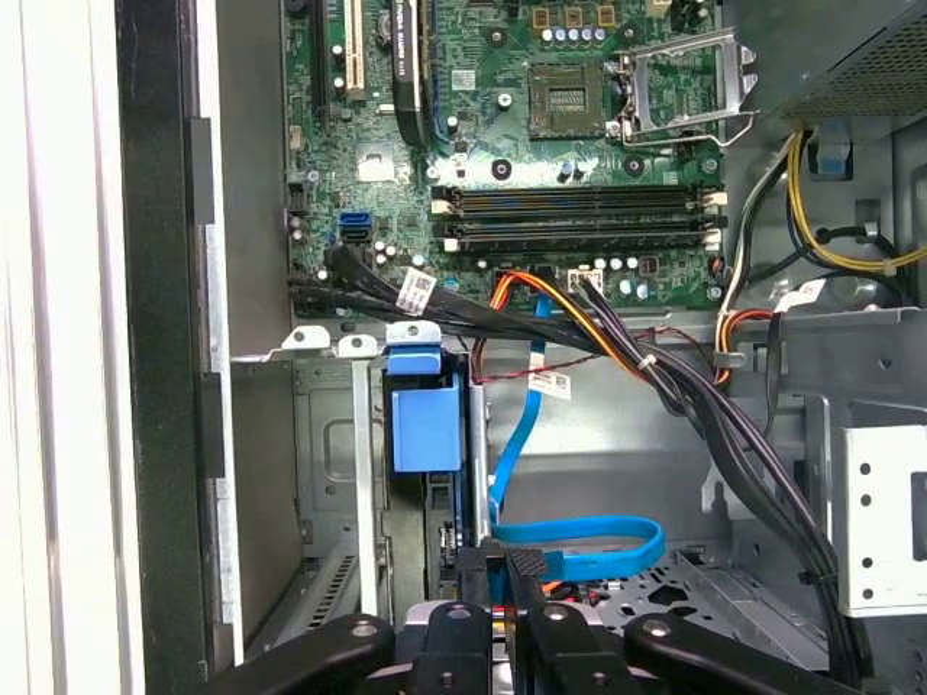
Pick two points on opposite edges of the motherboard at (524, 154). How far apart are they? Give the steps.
Physical span ≈ 24.6 cm
Opposite edges: (287, 154), (720, 154)
Span in the image = 720 − 287 = 433 px
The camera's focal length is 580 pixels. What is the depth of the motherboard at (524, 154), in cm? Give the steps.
Distance from the camera = focal length × physical span / span in the image = 580 × 24.6 / 433 = 33.0 cm
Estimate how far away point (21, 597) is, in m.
0.342
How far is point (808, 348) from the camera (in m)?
0.253
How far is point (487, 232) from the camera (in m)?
0.314
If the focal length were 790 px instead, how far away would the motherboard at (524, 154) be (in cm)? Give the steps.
Distance from the camera = focal length × physical span / span in the image = 790 × 24.6 / 433 = 44.9 cm
